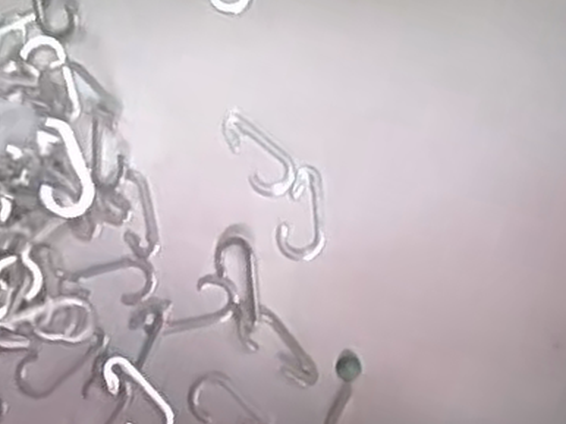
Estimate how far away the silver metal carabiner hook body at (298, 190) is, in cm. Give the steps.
Opposite edges: (301, 165), (301, 262)
Physical size ≈ 3.8 cm
Size in the image = 262 − 165 = 97 px
Focal length ≈ 950 px
Depth = focal length × physical size ÷ size in the image = 950 × 3.8 ÷ 97 = 37.2 cm
